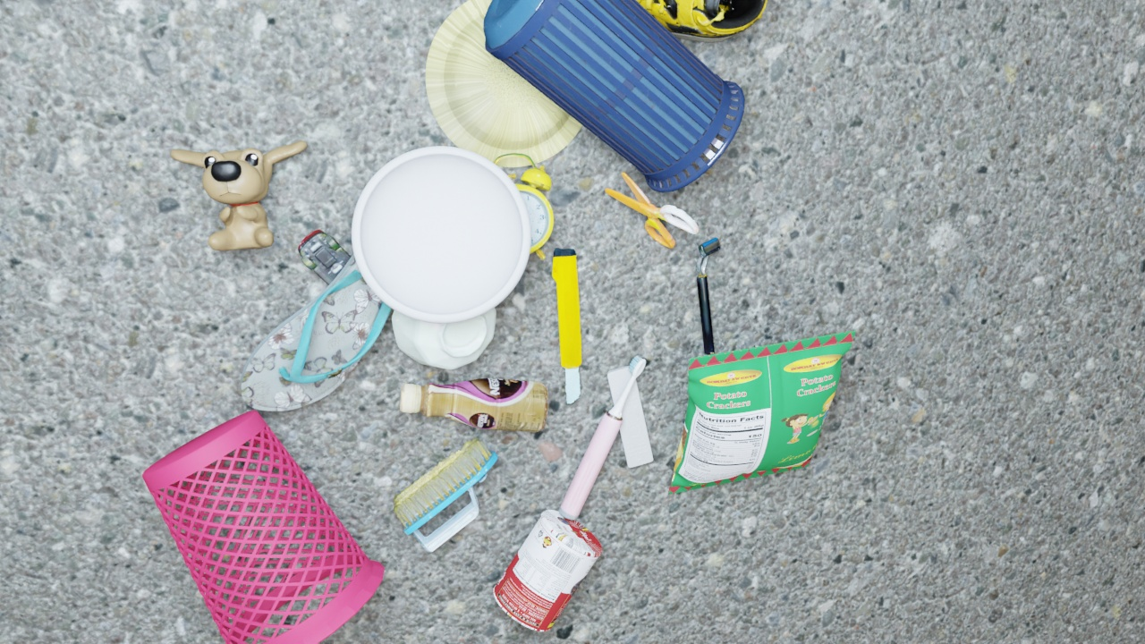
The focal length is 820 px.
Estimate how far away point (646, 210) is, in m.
0.914
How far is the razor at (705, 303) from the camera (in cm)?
99.7
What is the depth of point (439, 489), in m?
0.942
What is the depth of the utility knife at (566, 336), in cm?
96.9
